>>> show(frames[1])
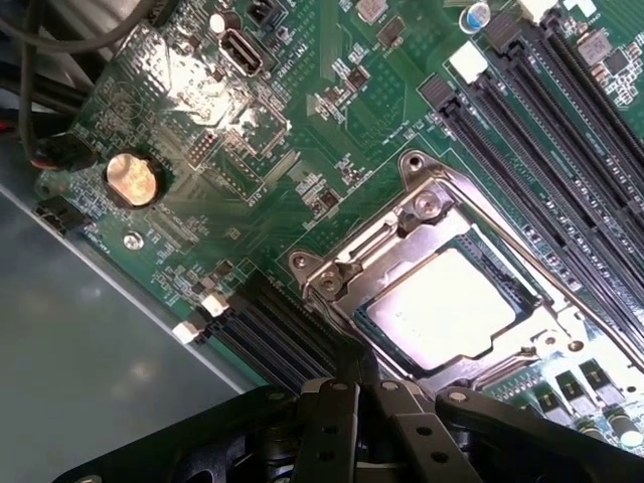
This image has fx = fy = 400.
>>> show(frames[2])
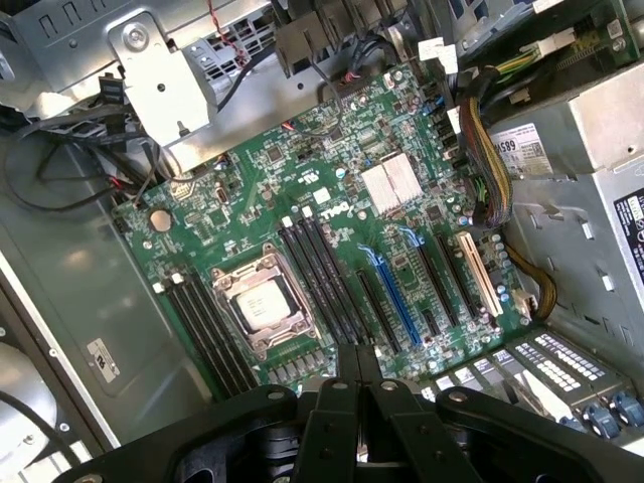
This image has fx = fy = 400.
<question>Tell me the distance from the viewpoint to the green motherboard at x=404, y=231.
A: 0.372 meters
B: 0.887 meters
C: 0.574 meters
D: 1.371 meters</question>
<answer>A: 0.372 meters</answer>
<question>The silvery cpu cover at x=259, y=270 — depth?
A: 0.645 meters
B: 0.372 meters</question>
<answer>B: 0.372 meters</answer>
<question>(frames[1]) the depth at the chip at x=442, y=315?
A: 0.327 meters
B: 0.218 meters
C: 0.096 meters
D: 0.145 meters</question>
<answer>D: 0.145 meters</answer>
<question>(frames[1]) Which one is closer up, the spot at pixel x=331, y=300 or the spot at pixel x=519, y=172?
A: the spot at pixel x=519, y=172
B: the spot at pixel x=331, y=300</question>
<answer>A: the spot at pixel x=519, y=172</answer>
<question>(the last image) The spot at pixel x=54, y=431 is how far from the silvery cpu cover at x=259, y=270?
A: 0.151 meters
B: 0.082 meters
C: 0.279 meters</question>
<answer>C: 0.279 meters</answer>
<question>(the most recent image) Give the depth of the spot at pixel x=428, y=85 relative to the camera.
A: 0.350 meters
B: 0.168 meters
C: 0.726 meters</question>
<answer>A: 0.350 meters</answer>
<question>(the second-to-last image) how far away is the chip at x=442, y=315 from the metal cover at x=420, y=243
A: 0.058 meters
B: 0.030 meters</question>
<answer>B: 0.030 meters</answer>
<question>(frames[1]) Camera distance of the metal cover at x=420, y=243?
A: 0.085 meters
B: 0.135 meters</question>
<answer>B: 0.135 meters</answer>
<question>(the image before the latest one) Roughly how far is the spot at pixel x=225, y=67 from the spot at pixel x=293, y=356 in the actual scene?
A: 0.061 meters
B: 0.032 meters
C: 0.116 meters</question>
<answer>C: 0.116 meters</answer>
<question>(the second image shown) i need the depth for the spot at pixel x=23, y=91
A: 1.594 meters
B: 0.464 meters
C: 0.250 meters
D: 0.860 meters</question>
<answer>C: 0.250 meters</answer>
